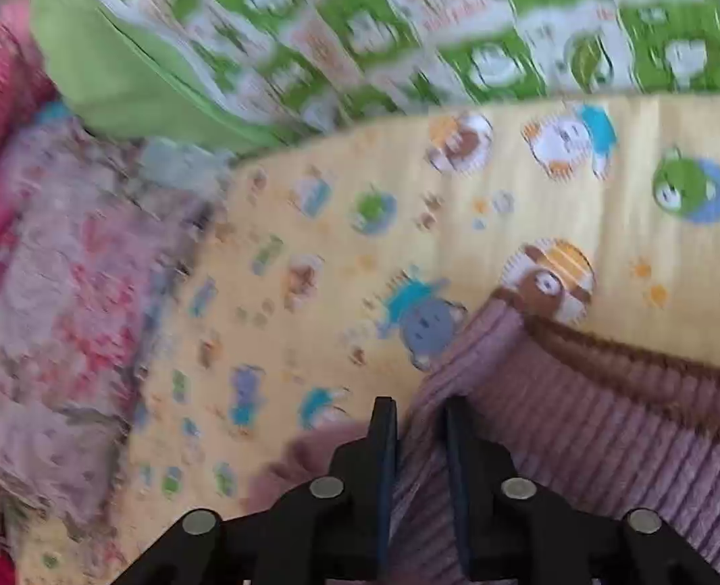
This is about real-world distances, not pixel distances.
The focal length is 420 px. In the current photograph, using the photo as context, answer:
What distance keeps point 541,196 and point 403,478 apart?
0.10 metres

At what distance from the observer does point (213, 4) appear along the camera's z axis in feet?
0.56

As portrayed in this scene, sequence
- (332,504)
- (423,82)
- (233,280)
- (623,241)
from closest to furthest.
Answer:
(332,504) → (623,241) → (423,82) → (233,280)

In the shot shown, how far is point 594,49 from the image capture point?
4.54 inches

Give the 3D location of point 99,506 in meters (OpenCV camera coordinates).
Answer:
(-0.270, 0.207, 0.316)

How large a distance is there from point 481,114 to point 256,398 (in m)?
0.17

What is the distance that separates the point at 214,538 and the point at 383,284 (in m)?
0.12

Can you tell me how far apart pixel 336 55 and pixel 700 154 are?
0.17 metres

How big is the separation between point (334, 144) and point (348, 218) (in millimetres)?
60

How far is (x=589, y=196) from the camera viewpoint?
0.12 meters

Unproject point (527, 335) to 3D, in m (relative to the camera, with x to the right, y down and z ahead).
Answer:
(0.050, 0.013, 0.117)

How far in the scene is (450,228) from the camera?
0.15m

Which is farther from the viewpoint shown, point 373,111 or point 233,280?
point 233,280

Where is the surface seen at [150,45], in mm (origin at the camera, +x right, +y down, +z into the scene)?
(-148, -165, 220)

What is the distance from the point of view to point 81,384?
1.057 ft

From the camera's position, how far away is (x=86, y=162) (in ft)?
1.20

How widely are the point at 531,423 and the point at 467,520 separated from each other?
0.142ft

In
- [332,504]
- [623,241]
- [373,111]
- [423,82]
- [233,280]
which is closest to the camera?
[332,504]

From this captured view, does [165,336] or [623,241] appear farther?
[165,336]

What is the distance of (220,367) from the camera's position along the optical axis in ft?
0.78

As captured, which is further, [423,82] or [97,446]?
[97,446]

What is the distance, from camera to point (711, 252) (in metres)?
0.08

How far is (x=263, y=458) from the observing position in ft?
0.61
